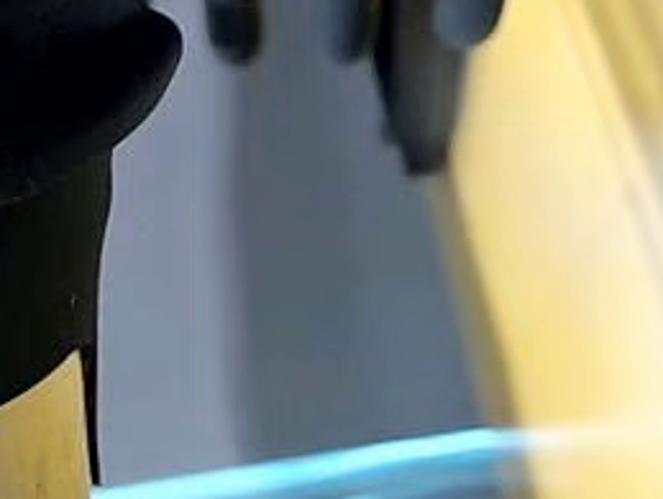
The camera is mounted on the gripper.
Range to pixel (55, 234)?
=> 7.6 cm.
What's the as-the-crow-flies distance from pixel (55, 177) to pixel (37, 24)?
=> 1.4 cm.
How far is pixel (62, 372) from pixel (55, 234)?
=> 2.2 cm.
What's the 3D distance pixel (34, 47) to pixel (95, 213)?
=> 2.5 cm.
